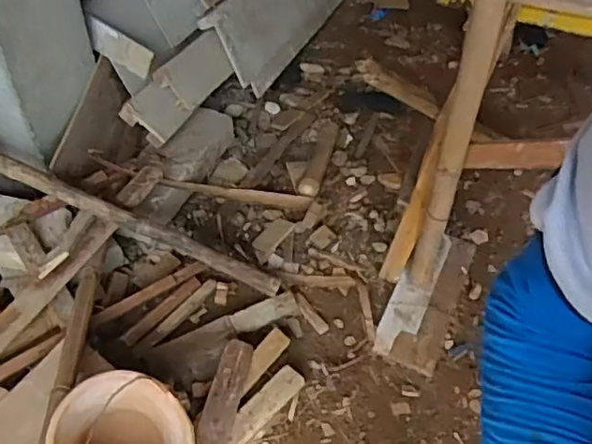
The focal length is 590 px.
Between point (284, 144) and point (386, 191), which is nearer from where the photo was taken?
point (386, 191)

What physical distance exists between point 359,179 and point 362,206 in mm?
122

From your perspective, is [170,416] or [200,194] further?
[200,194]

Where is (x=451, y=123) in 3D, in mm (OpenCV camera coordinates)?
(350, -222, 1350)

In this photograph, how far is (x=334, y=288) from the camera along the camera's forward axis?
164.0cm

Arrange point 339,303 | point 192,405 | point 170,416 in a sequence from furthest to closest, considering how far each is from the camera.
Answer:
point 339,303, point 192,405, point 170,416

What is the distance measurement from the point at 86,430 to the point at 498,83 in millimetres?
1928

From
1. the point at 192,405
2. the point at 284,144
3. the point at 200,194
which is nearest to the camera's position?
the point at 192,405

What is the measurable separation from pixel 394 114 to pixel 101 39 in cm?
106.7

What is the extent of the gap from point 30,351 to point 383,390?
847mm

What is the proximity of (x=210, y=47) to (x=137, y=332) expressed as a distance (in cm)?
106.6

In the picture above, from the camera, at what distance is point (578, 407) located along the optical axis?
0.327 m

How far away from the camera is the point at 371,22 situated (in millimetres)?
2751

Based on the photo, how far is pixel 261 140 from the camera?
84.11 inches

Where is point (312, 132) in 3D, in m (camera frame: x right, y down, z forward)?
(0.059, -0.324, 2.159)

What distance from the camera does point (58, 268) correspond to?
4.620ft

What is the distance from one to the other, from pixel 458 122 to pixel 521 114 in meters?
1.018

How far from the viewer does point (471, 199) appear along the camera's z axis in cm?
196.3

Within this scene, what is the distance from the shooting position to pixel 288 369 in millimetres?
1419

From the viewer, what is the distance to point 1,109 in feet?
5.444

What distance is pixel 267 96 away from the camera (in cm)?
229.5

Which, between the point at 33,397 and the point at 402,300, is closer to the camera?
the point at 33,397

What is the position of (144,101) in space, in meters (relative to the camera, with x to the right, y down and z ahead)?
(-0.494, -0.393, 1.922)
